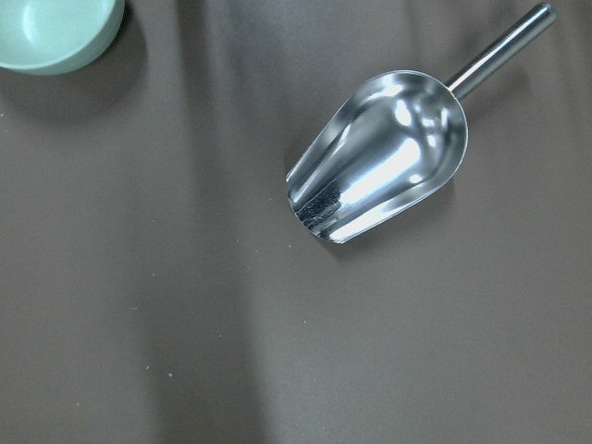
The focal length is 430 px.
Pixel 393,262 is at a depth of 35 centimeters.
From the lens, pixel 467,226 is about 35 centimeters away.
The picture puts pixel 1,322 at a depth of 35 centimeters.
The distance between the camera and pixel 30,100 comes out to 36 centimeters.
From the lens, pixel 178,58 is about 36 centimeters away.
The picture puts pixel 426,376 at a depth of 34 centimeters.
